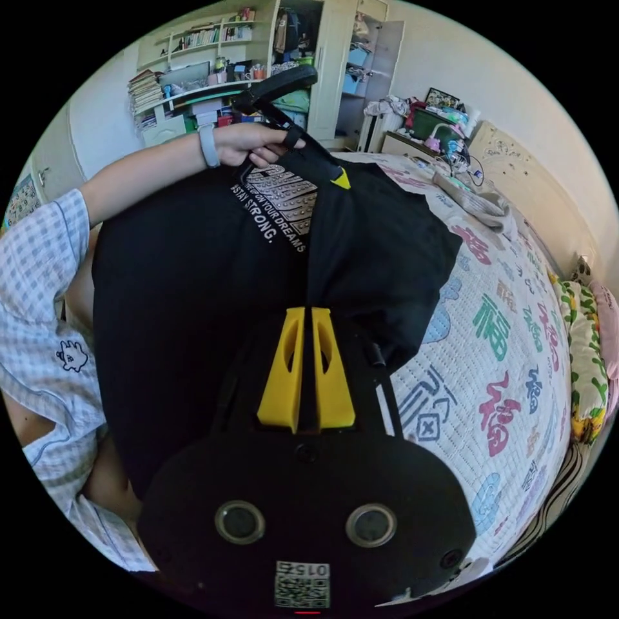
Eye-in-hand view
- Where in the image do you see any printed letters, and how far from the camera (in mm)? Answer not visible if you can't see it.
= 284,200, 273 mm
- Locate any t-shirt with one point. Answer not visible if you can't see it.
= 193,290
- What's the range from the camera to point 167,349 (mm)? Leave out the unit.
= 154
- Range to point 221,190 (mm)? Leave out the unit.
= 280
